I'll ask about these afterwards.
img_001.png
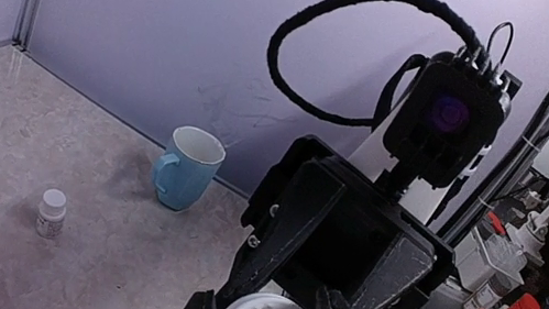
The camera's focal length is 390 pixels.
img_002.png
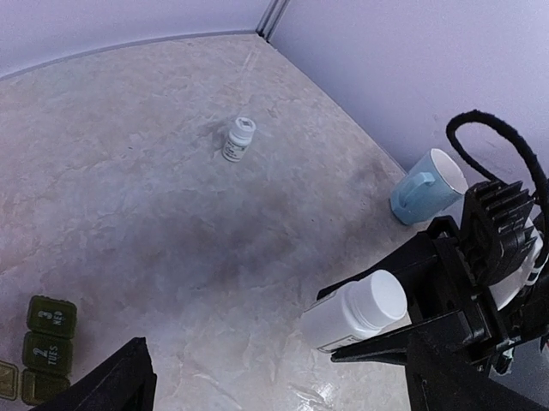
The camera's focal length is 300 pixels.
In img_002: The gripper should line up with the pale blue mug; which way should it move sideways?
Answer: right
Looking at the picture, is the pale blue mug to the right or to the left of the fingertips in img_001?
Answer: left
